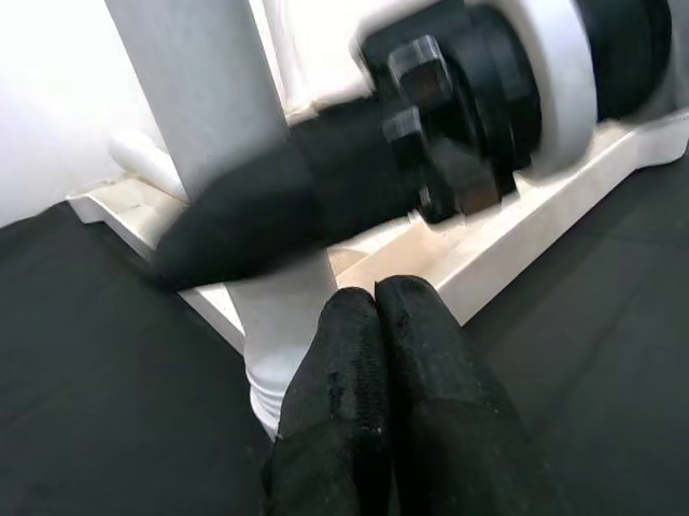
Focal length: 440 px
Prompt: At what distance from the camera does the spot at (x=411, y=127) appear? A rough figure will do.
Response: 10cm

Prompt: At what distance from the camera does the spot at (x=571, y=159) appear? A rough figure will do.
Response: 10cm

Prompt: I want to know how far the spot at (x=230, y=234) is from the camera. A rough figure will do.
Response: 11cm

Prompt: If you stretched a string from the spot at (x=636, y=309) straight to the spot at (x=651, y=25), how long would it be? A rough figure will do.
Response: 15cm

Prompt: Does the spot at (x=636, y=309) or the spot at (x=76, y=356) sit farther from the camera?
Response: the spot at (x=76, y=356)

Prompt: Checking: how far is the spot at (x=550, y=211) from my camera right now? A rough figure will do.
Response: 25cm

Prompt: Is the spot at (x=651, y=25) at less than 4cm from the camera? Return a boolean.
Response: false

